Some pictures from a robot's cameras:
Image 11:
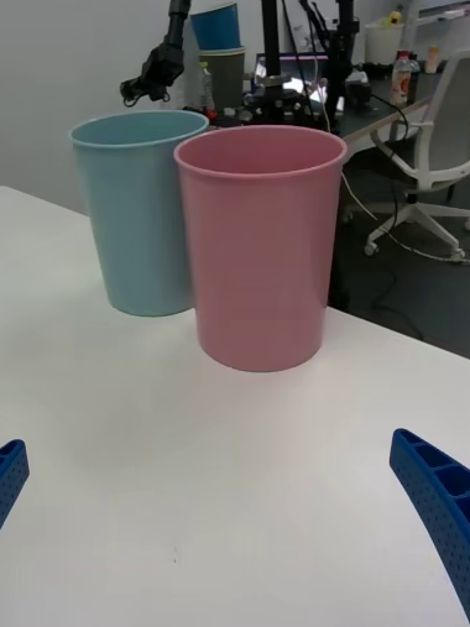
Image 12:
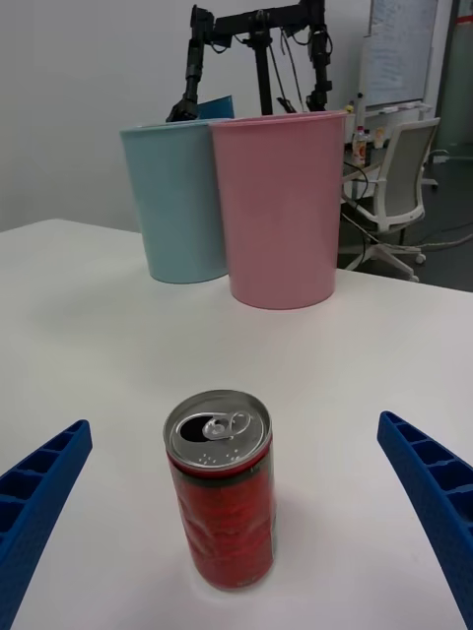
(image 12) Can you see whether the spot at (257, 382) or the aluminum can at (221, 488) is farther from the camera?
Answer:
spot at (257, 382)
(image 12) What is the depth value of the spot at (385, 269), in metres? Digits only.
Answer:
2.659
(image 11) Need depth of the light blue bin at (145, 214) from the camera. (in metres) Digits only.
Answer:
0.542
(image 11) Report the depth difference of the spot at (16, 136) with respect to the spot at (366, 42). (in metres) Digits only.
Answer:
-1.127
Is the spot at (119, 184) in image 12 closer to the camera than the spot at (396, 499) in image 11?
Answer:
no
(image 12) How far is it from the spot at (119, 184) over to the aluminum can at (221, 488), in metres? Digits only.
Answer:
1.853
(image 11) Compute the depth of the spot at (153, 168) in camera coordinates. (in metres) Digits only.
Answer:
0.513
